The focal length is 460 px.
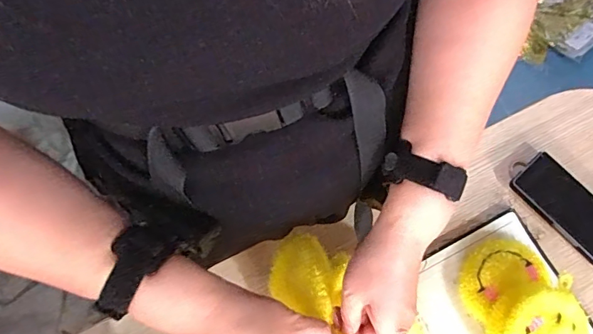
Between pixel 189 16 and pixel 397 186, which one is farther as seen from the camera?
pixel 397 186

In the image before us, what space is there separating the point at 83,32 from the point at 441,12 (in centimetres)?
24.4

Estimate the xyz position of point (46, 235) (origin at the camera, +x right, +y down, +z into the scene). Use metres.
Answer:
(-0.164, 0.048, 0.342)

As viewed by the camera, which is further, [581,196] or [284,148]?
[581,196]

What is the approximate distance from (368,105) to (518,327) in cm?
30.7

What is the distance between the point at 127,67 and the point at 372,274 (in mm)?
221

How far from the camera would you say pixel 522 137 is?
0.656 m

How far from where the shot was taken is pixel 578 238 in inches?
22.19

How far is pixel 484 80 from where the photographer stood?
0.347m

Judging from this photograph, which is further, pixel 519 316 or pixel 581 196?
pixel 581 196

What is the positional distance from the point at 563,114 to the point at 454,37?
1.364 ft

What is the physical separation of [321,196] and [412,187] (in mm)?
90

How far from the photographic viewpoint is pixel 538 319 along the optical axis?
458mm

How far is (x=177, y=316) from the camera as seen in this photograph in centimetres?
34.9

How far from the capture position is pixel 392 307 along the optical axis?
35.8cm

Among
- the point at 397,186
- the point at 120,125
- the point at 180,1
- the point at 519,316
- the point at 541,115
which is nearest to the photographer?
the point at 180,1

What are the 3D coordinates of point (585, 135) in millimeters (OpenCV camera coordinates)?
(430, -49, 630)

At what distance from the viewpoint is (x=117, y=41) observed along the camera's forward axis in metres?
0.279

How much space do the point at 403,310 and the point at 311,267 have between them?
0.096m

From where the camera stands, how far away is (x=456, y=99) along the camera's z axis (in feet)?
1.145

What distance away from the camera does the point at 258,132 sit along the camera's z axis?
35.1 cm

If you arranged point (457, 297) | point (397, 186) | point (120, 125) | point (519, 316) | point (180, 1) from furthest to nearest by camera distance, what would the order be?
point (457, 297) > point (519, 316) > point (397, 186) > point (120, 125) > point (180, 1)

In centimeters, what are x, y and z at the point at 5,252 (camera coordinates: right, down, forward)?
(-18.8, 5.9, 34.1)
